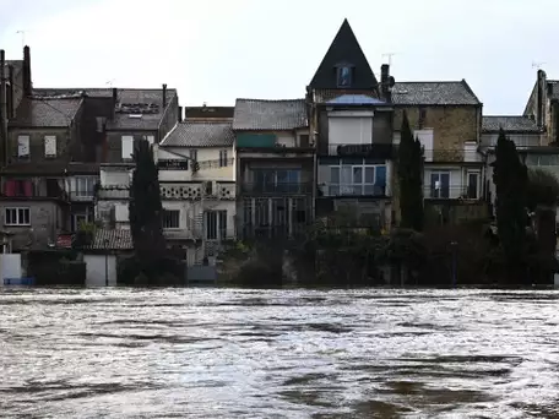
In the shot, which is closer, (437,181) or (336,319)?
(336,319)

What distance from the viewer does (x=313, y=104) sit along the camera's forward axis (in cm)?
6859

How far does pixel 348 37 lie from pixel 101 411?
63872 mm

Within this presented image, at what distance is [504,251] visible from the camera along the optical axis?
54.0 m

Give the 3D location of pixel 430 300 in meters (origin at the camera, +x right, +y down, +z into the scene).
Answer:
(4.89, 2.95, 34.12)

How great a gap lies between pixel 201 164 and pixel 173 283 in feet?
42.2

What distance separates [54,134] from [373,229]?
2636cm

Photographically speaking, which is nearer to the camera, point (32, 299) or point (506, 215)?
point (32, 299)

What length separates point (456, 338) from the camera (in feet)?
63.5

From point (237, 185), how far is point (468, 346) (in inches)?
1883

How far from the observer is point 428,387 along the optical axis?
12615mm

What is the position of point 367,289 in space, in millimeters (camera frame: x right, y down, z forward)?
(3768, 3453, 45422)

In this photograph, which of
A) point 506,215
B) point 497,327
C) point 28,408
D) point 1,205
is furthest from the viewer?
point 1,205

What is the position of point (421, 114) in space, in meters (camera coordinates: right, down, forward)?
(9.28, -6.23, 69.30)

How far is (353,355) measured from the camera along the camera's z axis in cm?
1636

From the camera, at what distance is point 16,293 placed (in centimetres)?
4247

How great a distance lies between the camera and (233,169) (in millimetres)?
68220

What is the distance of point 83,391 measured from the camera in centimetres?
1234

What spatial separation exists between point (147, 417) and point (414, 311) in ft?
59.3

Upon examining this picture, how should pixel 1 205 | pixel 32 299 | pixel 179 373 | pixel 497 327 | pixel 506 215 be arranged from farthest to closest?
1. pixel 1 205
2. pixel 506 215
3. pixel 32 299
4. pixel 497 327
5. pixel 179 373

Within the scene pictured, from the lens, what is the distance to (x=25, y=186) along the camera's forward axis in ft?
233

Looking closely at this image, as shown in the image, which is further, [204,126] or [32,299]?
[204,126]

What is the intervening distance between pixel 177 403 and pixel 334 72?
200ft
